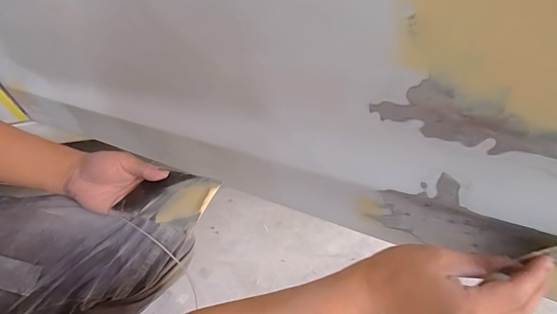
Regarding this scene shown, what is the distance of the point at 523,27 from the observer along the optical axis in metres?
0.22

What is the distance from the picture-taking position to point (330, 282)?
12.33 inches

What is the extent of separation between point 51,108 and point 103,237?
0.38 m

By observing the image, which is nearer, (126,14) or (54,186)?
(54,186)

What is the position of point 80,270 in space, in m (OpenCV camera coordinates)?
(-0.226, 0.130, 0.400)

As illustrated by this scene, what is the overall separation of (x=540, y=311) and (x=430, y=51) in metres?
0.64

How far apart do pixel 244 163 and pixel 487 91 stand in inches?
11.27

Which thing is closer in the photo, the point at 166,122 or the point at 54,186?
the point at 54,186

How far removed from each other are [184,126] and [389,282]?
0.32 metres

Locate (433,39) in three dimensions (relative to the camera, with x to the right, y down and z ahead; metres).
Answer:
(0.112, -0.085, 0.254)

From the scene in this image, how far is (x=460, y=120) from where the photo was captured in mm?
283

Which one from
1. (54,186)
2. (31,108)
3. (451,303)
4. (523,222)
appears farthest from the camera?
(31,108)

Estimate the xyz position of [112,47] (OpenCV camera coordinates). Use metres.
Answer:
(-0.261, -0.173, 0.553)

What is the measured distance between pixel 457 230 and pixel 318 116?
0.578 feet

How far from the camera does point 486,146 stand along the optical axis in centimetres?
28.8

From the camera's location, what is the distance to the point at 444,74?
26.4 centimetres

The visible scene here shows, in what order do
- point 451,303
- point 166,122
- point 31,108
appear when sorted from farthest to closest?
point 31,108
point 166,122
point 451,303

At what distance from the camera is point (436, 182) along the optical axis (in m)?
0.33

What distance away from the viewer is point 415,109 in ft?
0.97

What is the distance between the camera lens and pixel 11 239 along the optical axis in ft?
1.31

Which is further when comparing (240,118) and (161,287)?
(161,287)

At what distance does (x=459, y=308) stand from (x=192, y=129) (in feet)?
1.18

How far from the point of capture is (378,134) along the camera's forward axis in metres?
0.33
